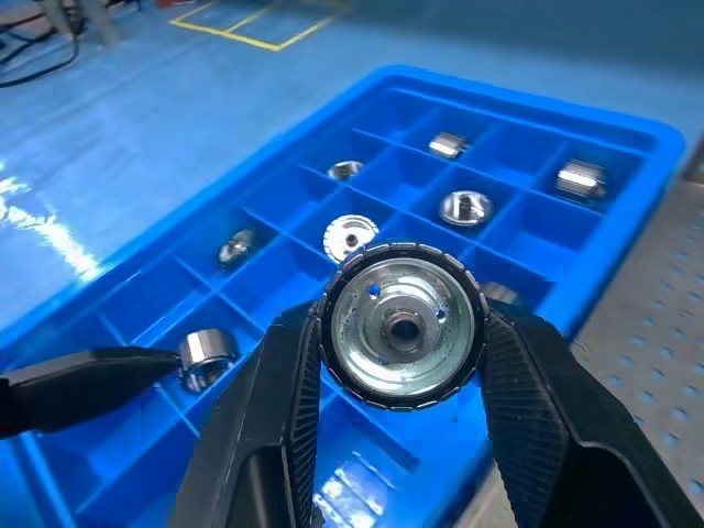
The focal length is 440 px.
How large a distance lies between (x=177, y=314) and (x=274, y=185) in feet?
0.385

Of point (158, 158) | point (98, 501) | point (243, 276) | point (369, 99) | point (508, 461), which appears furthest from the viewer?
point (158, 158)

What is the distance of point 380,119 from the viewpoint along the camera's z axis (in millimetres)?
386

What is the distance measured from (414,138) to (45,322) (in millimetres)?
283

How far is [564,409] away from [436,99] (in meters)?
0.335

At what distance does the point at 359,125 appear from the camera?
14.68 inches

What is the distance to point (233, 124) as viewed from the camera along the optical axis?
51.6cm

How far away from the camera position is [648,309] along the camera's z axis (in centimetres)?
26.0

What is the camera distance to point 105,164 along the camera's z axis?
0.516 meters

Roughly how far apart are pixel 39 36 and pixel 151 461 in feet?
3.203

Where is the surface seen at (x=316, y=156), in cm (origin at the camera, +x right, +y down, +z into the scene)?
(-2.4, -8.7, 35.3)

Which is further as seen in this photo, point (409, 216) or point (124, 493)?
point (409, 216)

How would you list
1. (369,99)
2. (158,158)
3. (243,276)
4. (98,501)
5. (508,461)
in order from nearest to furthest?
(508,461) < (98,501) < (243,276) < (369,99) < (158,158)

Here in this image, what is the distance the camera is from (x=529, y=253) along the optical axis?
0.294 m

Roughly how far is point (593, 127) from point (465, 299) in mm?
261

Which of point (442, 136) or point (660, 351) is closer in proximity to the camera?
point (660, 351)

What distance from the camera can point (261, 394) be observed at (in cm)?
6.9

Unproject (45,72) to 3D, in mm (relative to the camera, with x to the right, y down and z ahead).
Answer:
(-537, -343, 771)

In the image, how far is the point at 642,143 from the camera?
277 millimetres

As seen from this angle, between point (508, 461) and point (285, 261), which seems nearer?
point (508, 461)

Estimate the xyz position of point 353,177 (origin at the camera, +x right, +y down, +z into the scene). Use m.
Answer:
(0.006, -0.063, 0.320)

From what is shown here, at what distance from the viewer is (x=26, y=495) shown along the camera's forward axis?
0.186 meters

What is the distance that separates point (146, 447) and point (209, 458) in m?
0.172
